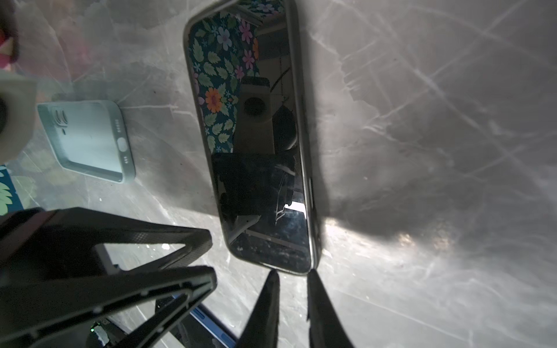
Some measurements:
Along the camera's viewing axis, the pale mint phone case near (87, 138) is 8.4in out.
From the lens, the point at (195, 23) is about 4.4in away.
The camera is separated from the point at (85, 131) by 8.3in.
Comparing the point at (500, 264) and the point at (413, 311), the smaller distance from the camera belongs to the point at (500, 264).
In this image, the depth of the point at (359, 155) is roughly 3.9in.
